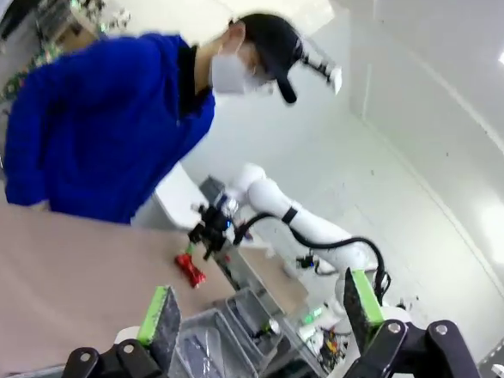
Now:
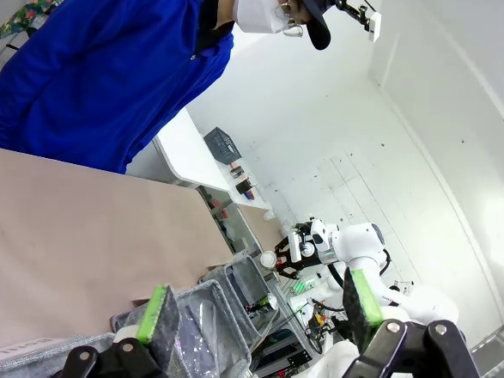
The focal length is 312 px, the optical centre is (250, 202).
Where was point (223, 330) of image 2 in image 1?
[230, 356]
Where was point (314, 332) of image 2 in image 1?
[327, 359]
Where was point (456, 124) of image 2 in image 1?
[438, 139]
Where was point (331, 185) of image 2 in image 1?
[329, 219]
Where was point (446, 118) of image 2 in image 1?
[429, 136]
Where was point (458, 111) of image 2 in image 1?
[438, 126]
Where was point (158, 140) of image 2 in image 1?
[156, 195]
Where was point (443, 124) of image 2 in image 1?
[426, 142]
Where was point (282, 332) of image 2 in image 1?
[296, 364]
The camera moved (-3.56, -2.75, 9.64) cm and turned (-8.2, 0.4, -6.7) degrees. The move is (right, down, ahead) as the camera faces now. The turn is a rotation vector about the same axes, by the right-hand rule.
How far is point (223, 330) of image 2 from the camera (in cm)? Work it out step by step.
Same point in image 1: (230, 356)
Lens distortion: too large to triangulate
Depth by eye: about 71.2 cm
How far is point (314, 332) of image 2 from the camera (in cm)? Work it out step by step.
Same point in image 1: (327, 359)
Lens distortion: too large to triangulate
Depth by eye: about 213.9 cm
